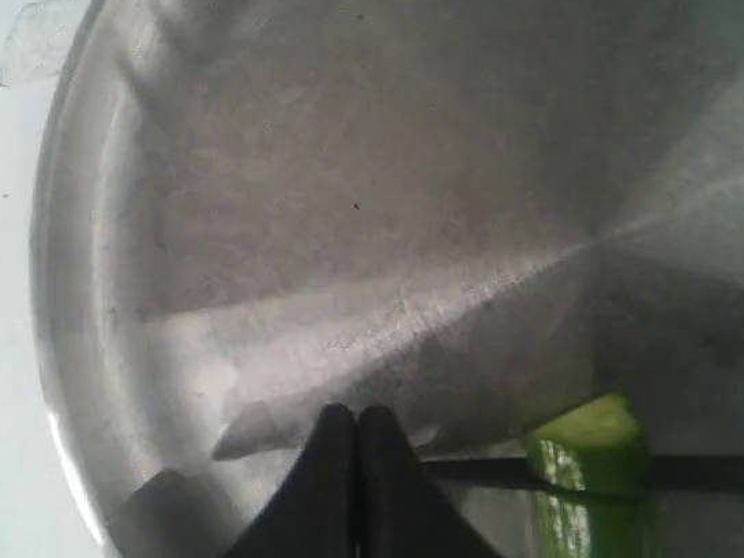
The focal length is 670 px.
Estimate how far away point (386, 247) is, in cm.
16.1
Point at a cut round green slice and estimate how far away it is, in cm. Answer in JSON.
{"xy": [590, 449], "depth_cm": 12.9}
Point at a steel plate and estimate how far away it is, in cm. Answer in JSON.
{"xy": [476, 206], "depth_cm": 16.1}
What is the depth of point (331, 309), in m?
0.160
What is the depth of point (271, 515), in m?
0.081
